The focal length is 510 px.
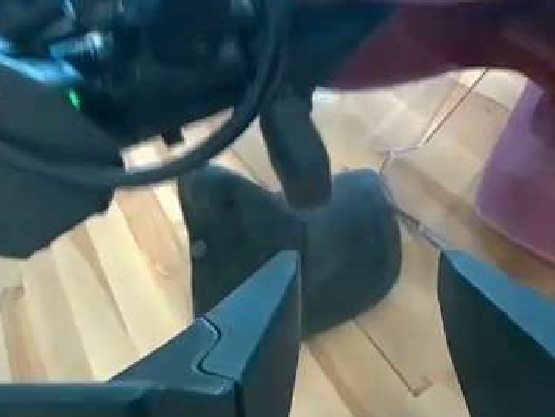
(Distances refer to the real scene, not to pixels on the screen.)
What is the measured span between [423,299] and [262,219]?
14.9 cm

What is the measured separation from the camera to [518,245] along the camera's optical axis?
0.381m

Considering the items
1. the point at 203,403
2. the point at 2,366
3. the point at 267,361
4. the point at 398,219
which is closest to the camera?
the point at 203,403

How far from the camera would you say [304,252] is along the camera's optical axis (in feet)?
1.334

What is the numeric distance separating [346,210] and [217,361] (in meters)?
0.352

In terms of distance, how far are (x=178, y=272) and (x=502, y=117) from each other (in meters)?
0.342

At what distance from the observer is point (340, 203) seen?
1.361 ft

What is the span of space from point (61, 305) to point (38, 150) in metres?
0.418

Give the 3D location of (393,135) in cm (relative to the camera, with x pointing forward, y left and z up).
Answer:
(48.9, -11.5, 7.2)

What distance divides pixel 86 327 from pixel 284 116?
400 millimetres

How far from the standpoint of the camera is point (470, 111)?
1.527 ft

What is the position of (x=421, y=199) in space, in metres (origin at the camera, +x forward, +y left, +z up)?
(0.440, -0.128, 0.008)

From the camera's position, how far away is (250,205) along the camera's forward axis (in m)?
0.456

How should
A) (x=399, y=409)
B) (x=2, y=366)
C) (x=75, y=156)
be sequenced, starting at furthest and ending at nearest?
(x=2, y=366) > (x=399, y=409) > (x=75, y=156)

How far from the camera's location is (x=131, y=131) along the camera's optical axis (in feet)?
0.795

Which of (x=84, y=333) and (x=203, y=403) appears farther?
(x=84, y=333)

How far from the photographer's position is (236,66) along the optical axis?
23.7 centimetres

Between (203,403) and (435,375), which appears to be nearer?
(203,403)

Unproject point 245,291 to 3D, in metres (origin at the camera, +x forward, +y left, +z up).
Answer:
(0.086, 0.005, -0.014)

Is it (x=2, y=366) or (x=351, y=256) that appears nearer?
(x=351, y=256)

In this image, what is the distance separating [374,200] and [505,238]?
10.8 centimetres

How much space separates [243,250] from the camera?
0.444 meters

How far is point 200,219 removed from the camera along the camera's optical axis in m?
0.484
